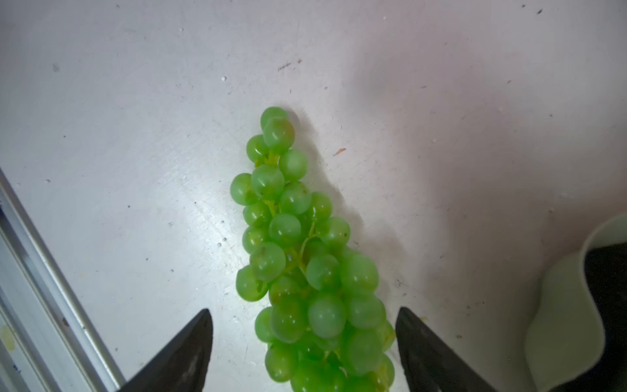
distance camera to the surface at (390, 298) (cm): 15.0
Euclidean the surface at (276, 358)–the surface at (390, 298) (cm): 8.2
camera depth of the surface at (432, 235) (cm): 14.8
estimated 3D distance, the surface at (555, 163) to the surface at (139, 104) (cm): 28.3
the surface at (276, 358) depth from viewpoint (cm): 11.4
